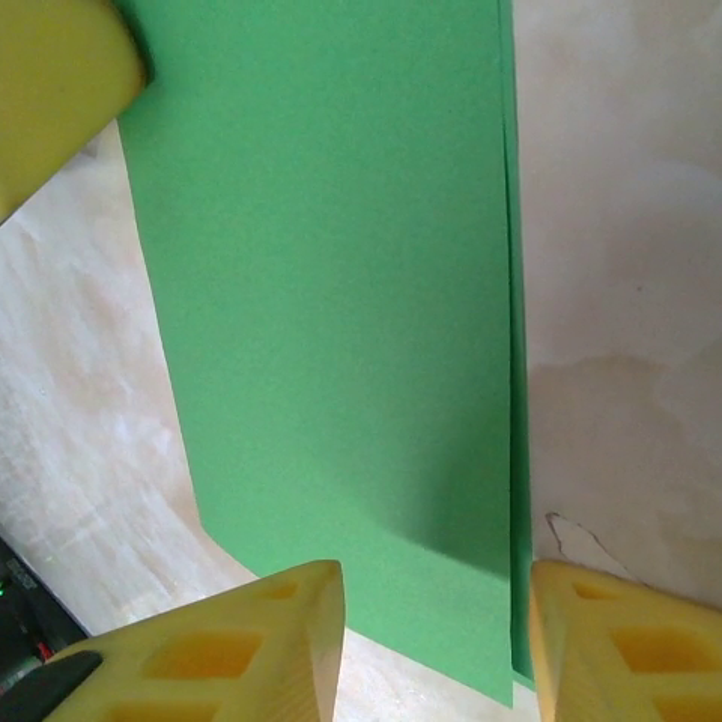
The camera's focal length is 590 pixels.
sideways offset of the green paper seen at (315, 143) from fingertips (centimetres) ... 2 to the left
the green paper seen at (315, 143) ahead of fingertips along the gripper's axis (centimetres) ... 3
